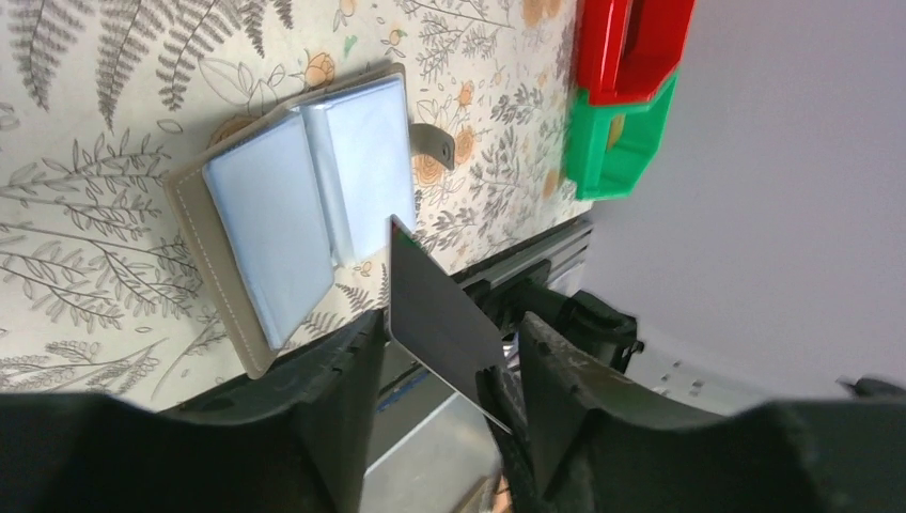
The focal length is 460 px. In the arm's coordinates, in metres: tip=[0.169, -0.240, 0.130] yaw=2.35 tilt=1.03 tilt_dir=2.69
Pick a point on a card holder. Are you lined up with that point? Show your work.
Card holder: pixel (289, 214)
Where the gripper would land, going straight down: (259, 238)
Gap right in the image ≈ 0.021 m
Gap up in the image ≈ 0.001 m
Image right, in the arm's axes = (cos(yaw), sin(yaw)) = (cos(2.35), sin(2.35)) = (-0.703, 0.711)
Image up, in the arm's axes = (-sin(yaw), cos(yaw)) = (-0.711, -0.703)
Move = gap right * image right + gap up * image up = 0.021 * (-0.703, 0.711) + 0.001 * (-0.711, -0.703) = (-0.015, 0.014) m
Target = tip + move = (0.169, -0.240) + (-0.015, 0.014) = (0.154, -0.226) m
Length of the move = sqrt((-0.015)^2 + 0.014^2) = 0.021 m
Lined up (within 0.02 m)? 0.021 >= 0.02, so no
